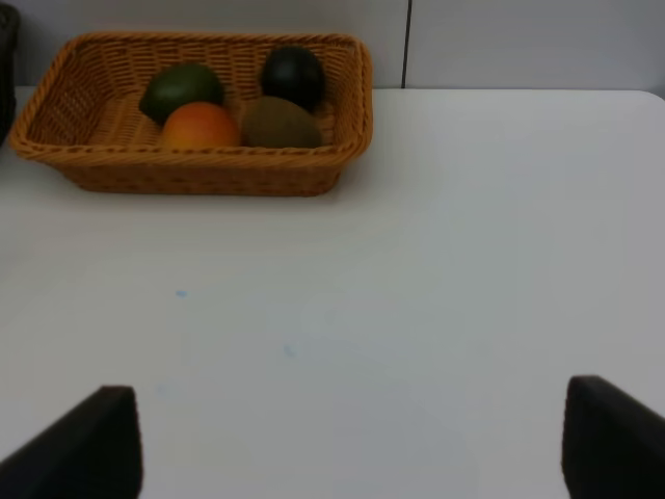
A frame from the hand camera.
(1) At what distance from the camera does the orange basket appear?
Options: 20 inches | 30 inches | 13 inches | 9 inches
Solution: 20 inches
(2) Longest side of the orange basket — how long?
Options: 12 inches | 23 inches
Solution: 12 inches
